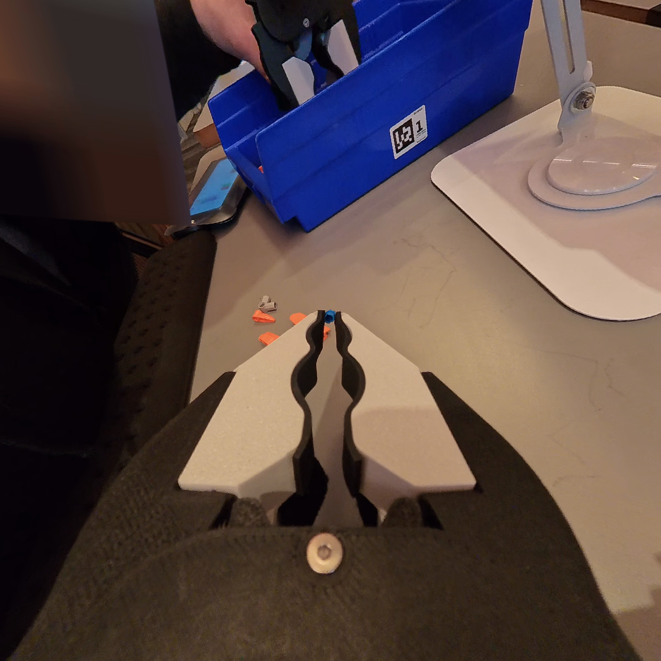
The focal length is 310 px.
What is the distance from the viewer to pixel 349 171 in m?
0.300

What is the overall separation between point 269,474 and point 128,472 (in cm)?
3.0

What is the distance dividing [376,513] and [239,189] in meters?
0.421

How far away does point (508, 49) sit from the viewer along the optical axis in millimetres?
296

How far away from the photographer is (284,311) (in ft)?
0.893

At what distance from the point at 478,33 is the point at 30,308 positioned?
16.41 inches

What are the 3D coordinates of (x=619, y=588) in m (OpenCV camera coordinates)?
(0.110, 0.098, 0.113)

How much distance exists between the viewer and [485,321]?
0.646 feet

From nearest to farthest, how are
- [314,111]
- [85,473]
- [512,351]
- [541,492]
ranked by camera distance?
[541,492], [512,351], [85,473], [314,111]

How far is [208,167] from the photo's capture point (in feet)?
1.701

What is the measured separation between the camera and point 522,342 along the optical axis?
0.593 ft

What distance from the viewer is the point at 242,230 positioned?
15.13 inches

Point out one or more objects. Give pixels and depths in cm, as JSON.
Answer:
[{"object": "grey table", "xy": [477, 373], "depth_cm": 17.9}, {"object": "desk", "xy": [438, 294], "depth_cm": 22.3}]

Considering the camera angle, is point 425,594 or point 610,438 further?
point 610,438

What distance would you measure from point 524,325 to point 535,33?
0.439 meters

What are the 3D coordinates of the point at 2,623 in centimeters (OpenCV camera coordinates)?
(-20.0, 17.9, 17.8)

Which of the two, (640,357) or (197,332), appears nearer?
(640,357)

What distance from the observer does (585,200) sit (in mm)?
213
